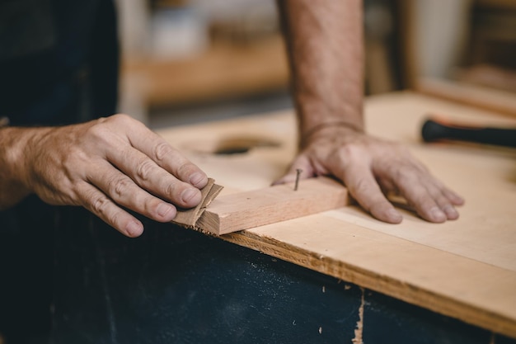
Point [22, 247] and point [419, 208]: which is further from the camera?
[1] point [22, 247]
[2] point [419, 208]
[1]
what depth is the wooden plank @ [271, 205] at
[1] 60 cm
[2] 24 cm
[3] 95 cm
[4] 38 cm
[3]
Work out how far point [100, 178] is from the camera's viewpoint.
[1] 548 cm
[2] 93 cm
[3] 303 cm
[4] 168 cm
[2]
Say the depth of point [338, 143].
[1] 108 cm
[2] 259 cm
[3] 167 cm
[1]
For the log: distance between point [419, 208] and the wooden plank @ [271, 205]?
[1] 17 cm
[2] 30 cm
[3] 9 cm
[1]
